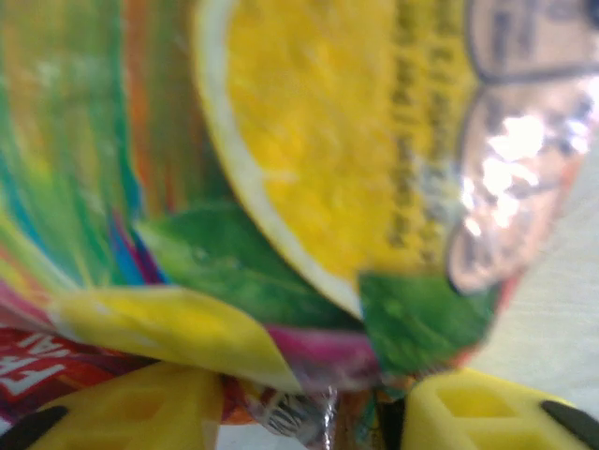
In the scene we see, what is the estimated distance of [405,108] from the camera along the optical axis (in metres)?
0.043

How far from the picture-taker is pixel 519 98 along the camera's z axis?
0.043 metres

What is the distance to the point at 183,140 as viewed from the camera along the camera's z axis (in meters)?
0.046

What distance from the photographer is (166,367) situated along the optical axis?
7.7 cm

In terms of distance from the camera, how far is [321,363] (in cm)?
5.8

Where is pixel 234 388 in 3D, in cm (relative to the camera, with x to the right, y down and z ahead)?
(-1.3, 3.6, 8.1)

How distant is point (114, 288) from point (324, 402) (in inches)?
1.80

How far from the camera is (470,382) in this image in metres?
0.070

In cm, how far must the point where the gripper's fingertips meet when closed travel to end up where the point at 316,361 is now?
3.8

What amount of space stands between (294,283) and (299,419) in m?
0.042

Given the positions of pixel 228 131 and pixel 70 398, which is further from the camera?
pixel 70 398

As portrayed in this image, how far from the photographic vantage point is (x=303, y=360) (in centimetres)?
5.8

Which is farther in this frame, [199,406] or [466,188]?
[199,406]

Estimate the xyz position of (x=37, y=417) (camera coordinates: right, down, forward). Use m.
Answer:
(-0.042, 0.032, 0.060)

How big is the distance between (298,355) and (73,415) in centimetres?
3.9

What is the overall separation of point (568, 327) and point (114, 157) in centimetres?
9.0

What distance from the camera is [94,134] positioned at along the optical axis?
0.152 ft

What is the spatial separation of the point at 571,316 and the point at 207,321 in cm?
7.2

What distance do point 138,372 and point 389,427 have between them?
0.171 ft

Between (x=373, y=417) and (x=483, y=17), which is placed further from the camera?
(x=373, y=417)

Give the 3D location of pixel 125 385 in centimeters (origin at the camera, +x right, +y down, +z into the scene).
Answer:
(-3.3, 3.1, 7.0)

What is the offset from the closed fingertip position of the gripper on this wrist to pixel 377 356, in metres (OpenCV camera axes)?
(0.011, -0.015, -0.036)

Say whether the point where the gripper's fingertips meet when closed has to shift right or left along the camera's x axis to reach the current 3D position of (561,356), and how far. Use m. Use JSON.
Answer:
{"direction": "right", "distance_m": 0.057}

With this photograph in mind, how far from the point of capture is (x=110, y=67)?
1.73 inches
